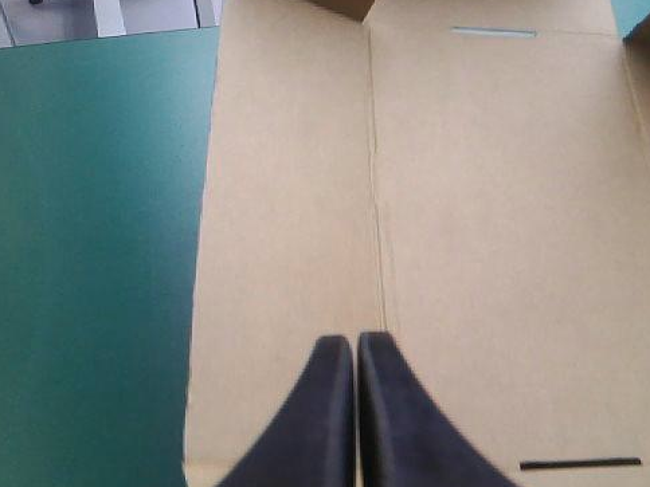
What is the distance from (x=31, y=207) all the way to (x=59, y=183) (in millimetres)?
31

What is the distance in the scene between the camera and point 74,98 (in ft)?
2.003

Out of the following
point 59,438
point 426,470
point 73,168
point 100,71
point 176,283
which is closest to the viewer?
point 426,470

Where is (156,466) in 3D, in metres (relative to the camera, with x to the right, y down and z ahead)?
(-0.085, 0.112, 0.347)

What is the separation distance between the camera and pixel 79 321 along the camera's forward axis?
420 mm

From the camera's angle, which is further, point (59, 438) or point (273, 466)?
point (59, 438)

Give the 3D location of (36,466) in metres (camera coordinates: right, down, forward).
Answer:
(-0.145, 0.112, 0.350)

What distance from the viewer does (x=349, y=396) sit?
97 millimetres

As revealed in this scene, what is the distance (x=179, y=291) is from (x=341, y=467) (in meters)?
0.369

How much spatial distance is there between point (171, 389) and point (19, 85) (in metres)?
0.389

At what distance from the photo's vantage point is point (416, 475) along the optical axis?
74 mm

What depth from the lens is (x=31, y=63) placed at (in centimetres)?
65.5

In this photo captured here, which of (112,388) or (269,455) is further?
(112,388)

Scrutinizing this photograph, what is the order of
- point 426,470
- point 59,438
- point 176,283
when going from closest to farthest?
point 426,470, point 59,438, point 176,283

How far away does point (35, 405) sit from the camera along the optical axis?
0.376 metres

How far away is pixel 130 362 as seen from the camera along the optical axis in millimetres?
396

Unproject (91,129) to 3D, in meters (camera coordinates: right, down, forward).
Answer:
(-0.199, -0.098, 0.574)

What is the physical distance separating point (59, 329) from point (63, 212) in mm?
114

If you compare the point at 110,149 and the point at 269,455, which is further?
the point at 110,149

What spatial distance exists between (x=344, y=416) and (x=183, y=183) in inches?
17.70

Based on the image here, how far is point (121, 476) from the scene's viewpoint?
0.345m

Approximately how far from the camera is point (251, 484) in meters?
0.074

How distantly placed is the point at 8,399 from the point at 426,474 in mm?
362
